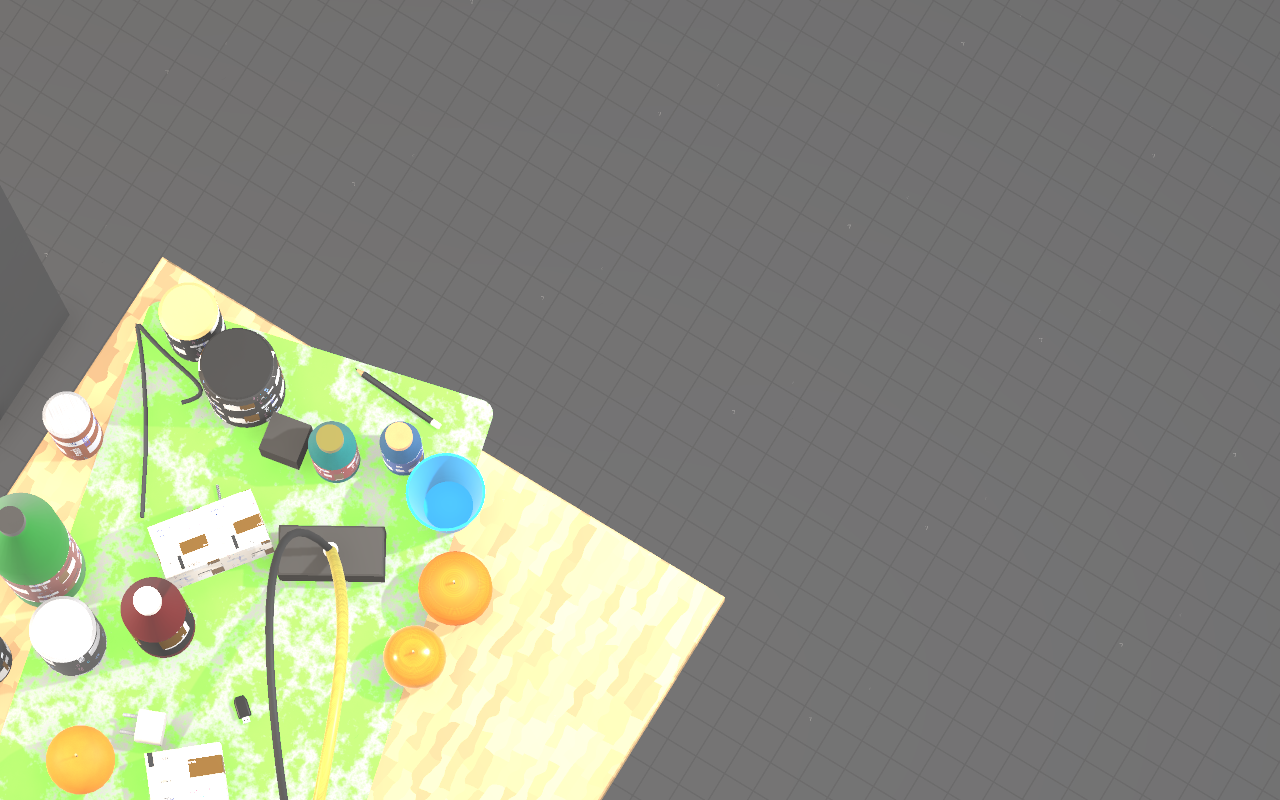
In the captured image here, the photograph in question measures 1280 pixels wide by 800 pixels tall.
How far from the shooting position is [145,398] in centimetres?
508.6

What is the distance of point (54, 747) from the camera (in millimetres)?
4949

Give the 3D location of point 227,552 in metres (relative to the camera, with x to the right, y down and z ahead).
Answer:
(-0.455, 0.168, 4.973)

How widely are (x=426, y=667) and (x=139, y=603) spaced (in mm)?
334

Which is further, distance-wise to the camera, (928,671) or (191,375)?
(928,671)

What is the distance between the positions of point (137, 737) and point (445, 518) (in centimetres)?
42.1

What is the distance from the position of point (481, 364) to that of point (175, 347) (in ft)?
3.482

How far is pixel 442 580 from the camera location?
4.974 metres

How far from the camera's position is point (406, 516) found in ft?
16.615

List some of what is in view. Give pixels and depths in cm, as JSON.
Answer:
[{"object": "pencil", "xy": [399, 399], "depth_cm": 508.4}, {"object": "cup", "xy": [445, 492], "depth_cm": 506.6}]

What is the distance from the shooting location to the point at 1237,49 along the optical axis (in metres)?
6.161

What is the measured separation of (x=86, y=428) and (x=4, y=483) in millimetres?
1106

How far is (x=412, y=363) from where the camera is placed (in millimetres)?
6066

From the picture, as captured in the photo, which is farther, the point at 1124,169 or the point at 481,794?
the point at 1124,169

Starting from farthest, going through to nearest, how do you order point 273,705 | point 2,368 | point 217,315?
point 2,368, point 217,315, point 273,705

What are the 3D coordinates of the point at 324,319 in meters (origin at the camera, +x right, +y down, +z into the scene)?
(-0.425, -0.109, 6.078)

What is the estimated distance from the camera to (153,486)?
16.634 feet

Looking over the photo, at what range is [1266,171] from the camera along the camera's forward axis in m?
6.126
